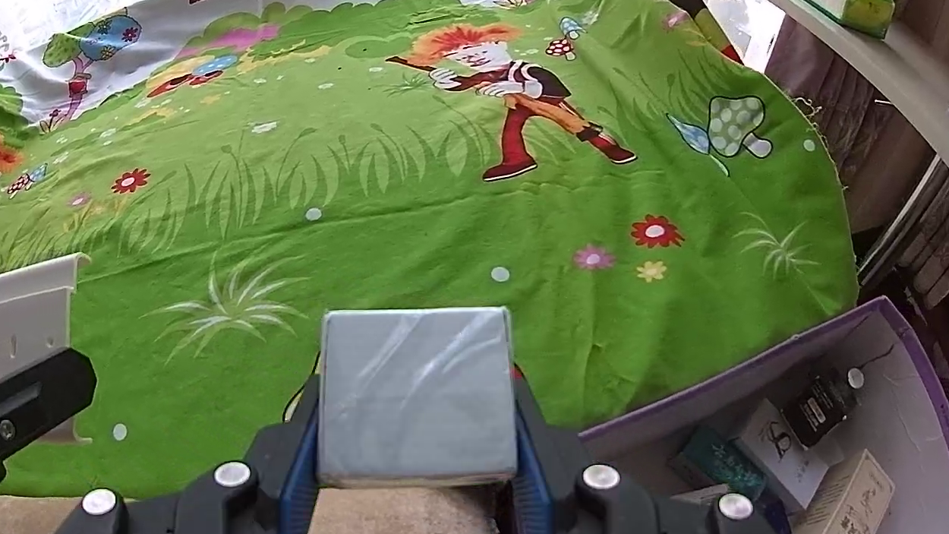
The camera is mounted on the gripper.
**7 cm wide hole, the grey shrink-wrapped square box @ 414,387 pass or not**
yes

